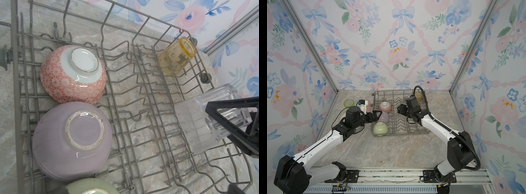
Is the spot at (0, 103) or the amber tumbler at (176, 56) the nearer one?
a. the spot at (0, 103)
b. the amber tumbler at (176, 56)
a
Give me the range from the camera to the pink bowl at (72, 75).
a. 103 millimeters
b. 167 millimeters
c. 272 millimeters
c
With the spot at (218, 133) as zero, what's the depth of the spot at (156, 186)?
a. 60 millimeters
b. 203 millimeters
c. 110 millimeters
c
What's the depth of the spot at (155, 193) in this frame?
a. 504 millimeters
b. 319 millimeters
b
